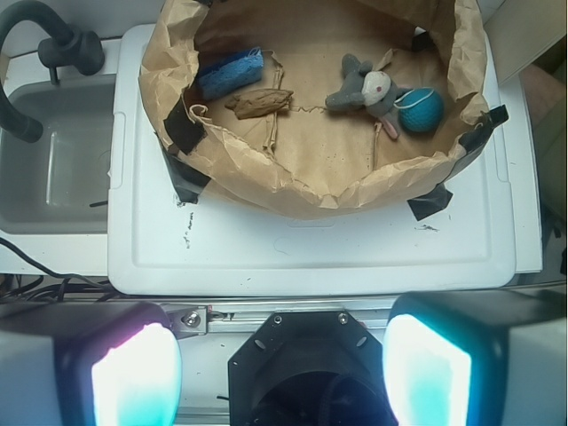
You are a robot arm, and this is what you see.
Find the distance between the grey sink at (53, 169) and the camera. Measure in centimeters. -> 33.1 cm
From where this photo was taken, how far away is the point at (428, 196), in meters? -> 0.278 m
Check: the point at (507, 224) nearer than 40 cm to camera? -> yes
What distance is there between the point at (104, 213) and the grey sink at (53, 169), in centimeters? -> 9.1 cm
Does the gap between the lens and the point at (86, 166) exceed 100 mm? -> yes
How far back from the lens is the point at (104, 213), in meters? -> 0.316 m
